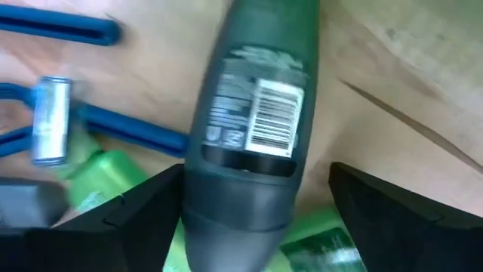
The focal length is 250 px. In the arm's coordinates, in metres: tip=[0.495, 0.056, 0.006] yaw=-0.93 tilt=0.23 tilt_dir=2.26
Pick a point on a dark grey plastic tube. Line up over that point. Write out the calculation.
Dark grey plastic tube: at (253, 129)
Spot straight below the gripper: (263, 176)
Error right in the image ≈ 0.000 m
Error up in the image ≈ 0.031 m
Image right, in the arm's axes = (cos(yaw), sin(yaw)) = (cos(-0.93), sin(-0.93)) = (0.598, -0.802)
Image up, in the arm's axes = (-sin(yaw), cos(yaw)) = (0.802, 0.598)
Move = error right · image right + error up · image up = 0.000 · (0.598, -0.802) + 0.031 · (0.802, 0.598) = (0.025, 0.019) m
New position = tip + move = (0.495, 0.056) + (0.025, 0.019) = (0.520, 0.075) m
Length of the move = √(0.025² + 0.019²) = 0.031 m
Lined up to begin with (within 0.02 m)? 0.031 ≥ 0.02, so no
